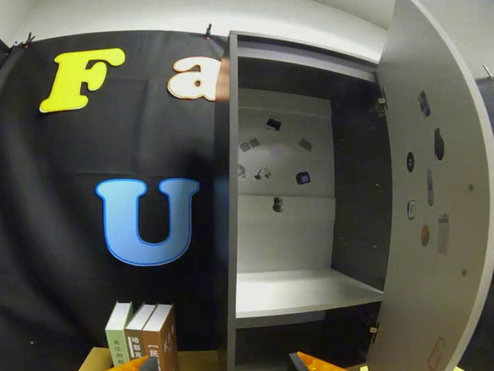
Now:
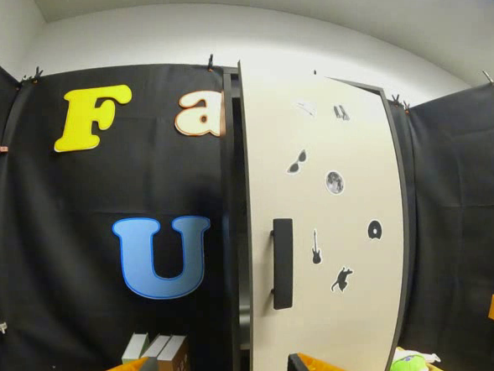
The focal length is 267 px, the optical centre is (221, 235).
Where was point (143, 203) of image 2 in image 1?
[129, 164]
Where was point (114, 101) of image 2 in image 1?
[106, 63]
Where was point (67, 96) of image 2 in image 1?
[57, 58]
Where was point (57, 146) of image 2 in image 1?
[43, 106]
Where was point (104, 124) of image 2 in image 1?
[94, 85]
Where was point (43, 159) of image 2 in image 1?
[27, 120]
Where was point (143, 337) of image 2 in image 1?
[126, 307]
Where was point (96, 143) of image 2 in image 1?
[84, 104]
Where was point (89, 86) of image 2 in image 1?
[81, 49]
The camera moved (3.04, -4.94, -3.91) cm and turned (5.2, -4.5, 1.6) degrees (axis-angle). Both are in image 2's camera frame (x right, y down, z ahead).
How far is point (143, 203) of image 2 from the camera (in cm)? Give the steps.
Same point in image 1: (129, 164)
Lens distortion: too large to triangulate
Estimated depth ≈ 86.5 cm
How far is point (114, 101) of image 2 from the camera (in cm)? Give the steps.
Same point in image 1: (106, 63)
Lens distortion: too large to triangulate
Estimated depth ≈ 82.6 cm
